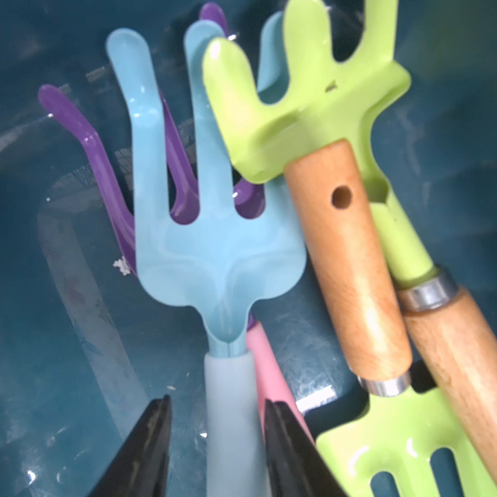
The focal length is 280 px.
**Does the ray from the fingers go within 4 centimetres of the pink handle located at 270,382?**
yes

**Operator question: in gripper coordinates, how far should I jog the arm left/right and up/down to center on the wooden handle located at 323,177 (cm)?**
right 3.3 centimetres / up 6.9 centimetres

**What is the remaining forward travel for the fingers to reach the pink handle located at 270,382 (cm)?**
roughly 1.5 centimetres

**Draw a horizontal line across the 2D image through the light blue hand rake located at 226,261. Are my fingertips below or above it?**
below

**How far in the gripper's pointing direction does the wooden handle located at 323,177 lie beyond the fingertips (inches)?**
roughly 1.0 inches

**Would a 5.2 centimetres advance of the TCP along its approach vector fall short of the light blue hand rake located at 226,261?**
no

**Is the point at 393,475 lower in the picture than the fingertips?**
yes

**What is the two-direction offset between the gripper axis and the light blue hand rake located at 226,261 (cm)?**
right 0.4 centimetres / up 4.1 centimetres

